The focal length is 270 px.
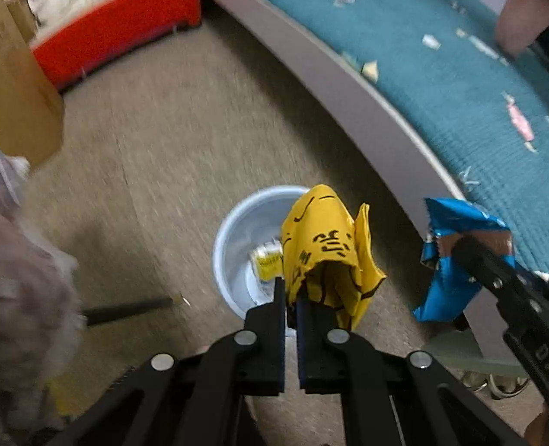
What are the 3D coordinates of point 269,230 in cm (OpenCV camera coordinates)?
(-1.1, 1.7, 57.6)

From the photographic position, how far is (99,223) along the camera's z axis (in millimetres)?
699

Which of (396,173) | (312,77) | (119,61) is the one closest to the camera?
(396,173)

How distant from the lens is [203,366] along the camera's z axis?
0.07 m

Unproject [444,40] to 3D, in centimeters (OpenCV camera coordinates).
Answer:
(39.0, -42.4, 41.0)

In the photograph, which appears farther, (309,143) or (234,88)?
(234,88)

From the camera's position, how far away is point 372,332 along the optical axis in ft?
2.04

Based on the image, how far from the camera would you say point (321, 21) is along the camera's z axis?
0.40m

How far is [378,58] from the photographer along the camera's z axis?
1.168ft

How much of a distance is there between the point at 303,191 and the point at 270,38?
1.394ft

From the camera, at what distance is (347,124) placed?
47.2 cm

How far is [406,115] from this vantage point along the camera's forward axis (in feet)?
1.10

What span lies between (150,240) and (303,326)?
0.70m

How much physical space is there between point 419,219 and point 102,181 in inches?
35.40

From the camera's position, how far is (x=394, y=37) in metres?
0.39

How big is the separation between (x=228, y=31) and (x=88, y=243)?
108.5 cm

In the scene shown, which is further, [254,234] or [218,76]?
[218,76]

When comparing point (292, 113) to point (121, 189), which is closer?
point (121, 189)

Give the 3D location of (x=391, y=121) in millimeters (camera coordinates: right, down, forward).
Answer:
(178, -156, 359)

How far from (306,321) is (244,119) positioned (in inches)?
32.80

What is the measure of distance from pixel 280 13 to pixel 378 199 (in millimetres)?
571

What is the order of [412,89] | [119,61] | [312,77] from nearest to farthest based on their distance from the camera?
[412,89] → [312,77] → [119,61]

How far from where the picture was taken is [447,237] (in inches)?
5.09
